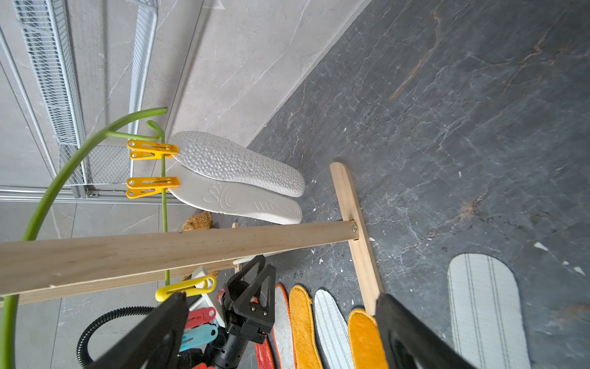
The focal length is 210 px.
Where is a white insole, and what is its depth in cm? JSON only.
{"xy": [214, 156], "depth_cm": 31.0}
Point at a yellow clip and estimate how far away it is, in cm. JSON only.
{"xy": [189, 283], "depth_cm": 21.8}
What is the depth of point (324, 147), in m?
0.398
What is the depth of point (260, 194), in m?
0.324
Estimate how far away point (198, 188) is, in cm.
27.7
